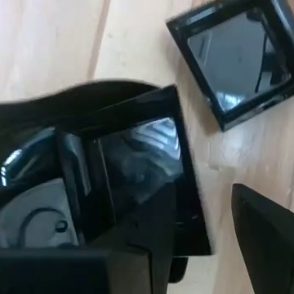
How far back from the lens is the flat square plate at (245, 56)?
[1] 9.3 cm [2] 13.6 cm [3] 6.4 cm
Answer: [2] 13.6 cm
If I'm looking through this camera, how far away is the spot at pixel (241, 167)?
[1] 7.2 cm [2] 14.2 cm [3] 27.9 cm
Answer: [2] 14.2 cm
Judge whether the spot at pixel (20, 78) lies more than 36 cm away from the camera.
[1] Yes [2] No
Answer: [2] No
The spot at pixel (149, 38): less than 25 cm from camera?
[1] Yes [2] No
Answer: [1] Yes
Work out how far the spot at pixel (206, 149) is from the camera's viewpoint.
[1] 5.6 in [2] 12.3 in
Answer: [1] 5.6 in
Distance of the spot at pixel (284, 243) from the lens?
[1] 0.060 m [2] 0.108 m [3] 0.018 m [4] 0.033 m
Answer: [1] 0.060 m
